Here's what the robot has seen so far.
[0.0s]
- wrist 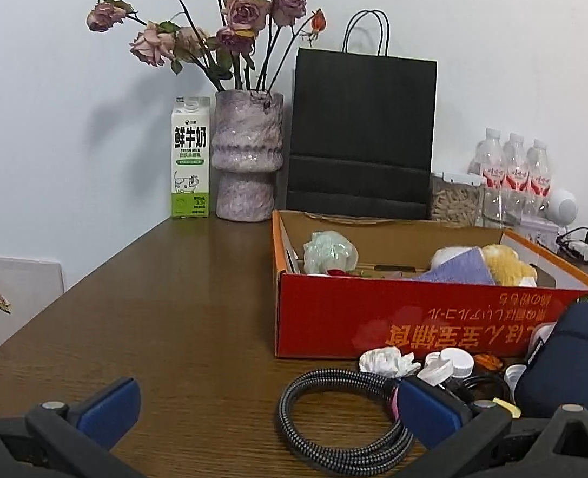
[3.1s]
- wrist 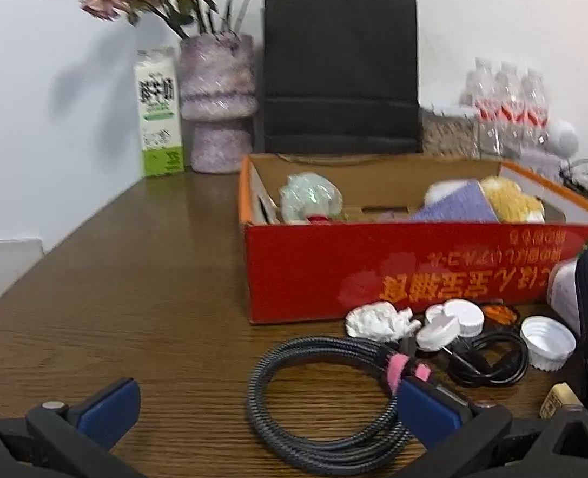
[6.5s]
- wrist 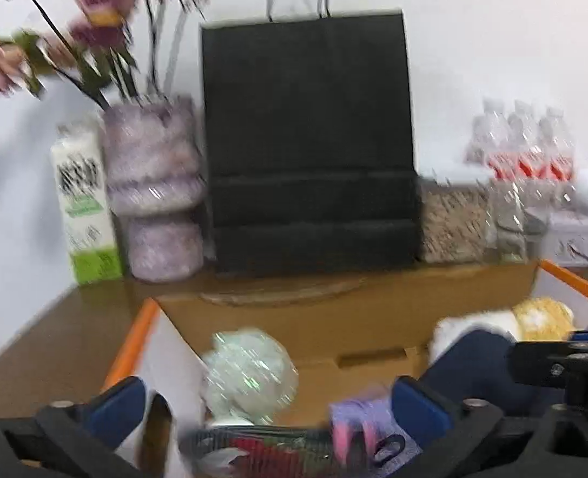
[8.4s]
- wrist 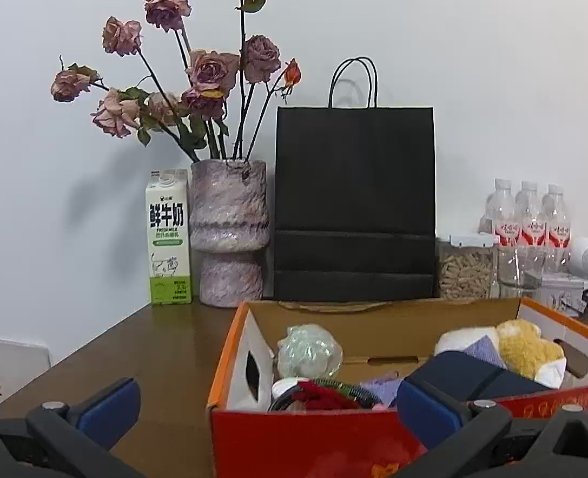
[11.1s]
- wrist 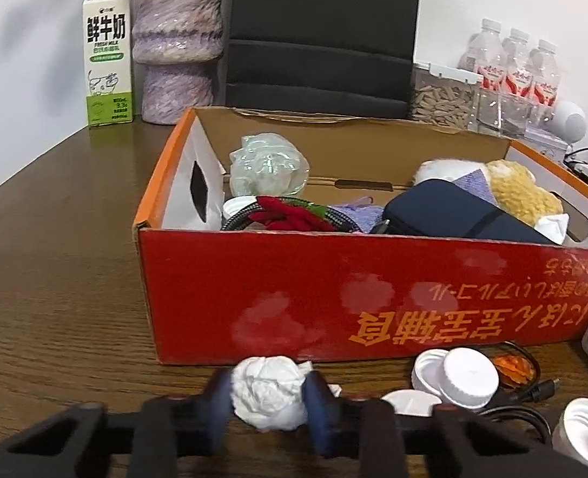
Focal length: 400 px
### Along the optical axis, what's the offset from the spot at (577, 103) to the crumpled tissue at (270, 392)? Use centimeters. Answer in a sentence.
My estimate is -50.3 cm.

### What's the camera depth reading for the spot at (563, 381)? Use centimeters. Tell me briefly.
Roughly 18.4 cm.

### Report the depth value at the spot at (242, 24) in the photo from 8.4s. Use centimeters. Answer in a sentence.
I'd estimate 69.0 cm.

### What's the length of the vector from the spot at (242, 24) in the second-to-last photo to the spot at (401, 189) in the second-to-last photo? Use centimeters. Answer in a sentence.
They're about 42.8 cm apart.

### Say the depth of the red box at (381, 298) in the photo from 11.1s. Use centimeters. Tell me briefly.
Somewhere near 16.5 cm.

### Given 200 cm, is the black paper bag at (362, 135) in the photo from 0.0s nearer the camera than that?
yep

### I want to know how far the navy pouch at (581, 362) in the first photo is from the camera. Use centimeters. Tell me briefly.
About 20.1 cm from the camera.

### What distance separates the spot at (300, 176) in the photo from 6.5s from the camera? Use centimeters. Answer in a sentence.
I'd say 49.2 cm.

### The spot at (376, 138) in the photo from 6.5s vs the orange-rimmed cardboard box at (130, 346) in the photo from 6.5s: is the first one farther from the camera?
yep

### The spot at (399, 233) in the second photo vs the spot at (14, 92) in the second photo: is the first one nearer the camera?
yep

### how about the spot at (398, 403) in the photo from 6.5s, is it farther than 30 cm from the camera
nope

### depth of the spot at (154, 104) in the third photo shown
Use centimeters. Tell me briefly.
Around 45.6 cm.

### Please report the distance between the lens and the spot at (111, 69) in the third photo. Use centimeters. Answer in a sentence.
Its depth is about 43.4 cm.

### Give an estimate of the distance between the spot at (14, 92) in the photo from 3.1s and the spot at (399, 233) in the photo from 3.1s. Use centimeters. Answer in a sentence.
It comes to 92.4 cm.

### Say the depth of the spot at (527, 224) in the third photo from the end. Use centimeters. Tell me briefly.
Close to 49.6 cm.

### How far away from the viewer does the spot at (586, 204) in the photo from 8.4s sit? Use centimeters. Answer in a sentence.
The depth is 68.7 cm.

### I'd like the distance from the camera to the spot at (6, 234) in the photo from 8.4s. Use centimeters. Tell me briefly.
Estimated at 81.9 cm.

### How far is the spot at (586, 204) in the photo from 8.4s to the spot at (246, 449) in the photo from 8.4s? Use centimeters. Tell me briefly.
83.4 cm or so.

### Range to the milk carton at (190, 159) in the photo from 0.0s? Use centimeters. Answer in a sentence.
I'd say 74.2 cm.

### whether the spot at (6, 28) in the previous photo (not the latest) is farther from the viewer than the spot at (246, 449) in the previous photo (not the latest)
yep

